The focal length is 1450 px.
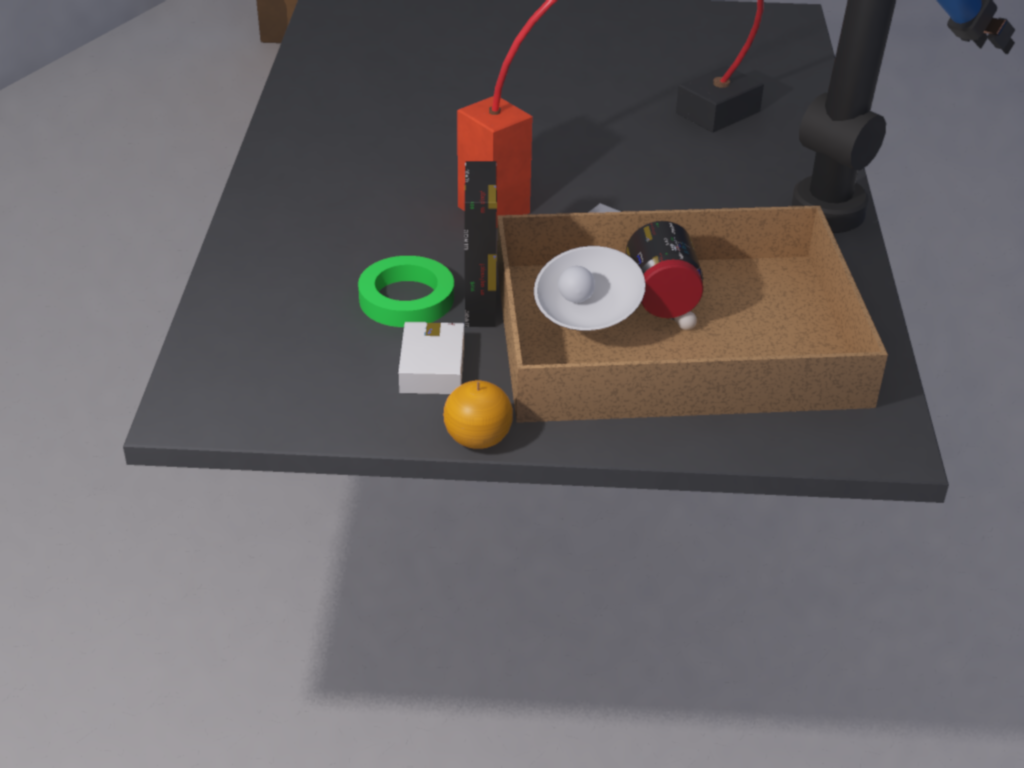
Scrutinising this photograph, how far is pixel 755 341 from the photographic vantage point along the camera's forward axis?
5.558 feet

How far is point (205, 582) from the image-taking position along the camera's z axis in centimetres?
255.5

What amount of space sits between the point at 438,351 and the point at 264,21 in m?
2.784

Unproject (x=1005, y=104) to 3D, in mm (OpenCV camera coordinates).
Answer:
(1354, -767, 3972)

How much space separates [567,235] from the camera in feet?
5.853

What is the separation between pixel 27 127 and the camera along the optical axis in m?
3.792

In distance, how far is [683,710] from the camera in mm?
2353

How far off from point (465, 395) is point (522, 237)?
337 mm

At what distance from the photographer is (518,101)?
7.038 ft

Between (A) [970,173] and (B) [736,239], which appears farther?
(A) [970,173]

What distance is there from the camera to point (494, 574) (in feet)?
8.465

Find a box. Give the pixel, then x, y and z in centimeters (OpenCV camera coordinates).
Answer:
(431,358), at (-9.0, -2.8, 161.6)

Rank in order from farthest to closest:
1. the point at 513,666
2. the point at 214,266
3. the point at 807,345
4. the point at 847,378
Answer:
the point at 513,666 > the point at 214,266 > the point at 807,345 > the point at 847,378

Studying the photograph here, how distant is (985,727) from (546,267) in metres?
1.193

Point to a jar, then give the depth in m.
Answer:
(667,268), 1.647 m

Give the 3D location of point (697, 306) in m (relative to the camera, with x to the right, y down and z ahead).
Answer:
(0.224, -0.093, 1.746)

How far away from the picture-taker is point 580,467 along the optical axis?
1527 millimetres

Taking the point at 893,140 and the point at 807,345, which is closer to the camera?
the point at 807,345

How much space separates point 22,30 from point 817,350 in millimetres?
2971
